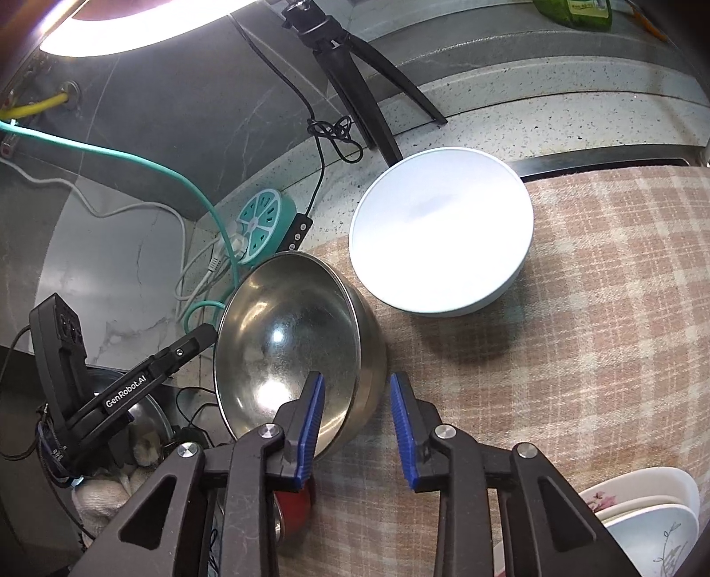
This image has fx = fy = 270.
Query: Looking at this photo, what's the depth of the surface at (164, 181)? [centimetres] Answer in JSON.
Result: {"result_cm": 32.8}
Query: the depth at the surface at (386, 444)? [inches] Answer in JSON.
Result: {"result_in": 7.3}
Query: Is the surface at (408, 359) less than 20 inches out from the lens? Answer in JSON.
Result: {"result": true}
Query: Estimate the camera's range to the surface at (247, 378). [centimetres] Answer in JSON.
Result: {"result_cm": 20.3}
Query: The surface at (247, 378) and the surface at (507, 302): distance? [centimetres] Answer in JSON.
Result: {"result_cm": 20.1}
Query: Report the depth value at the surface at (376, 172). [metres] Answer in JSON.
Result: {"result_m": 0.288}
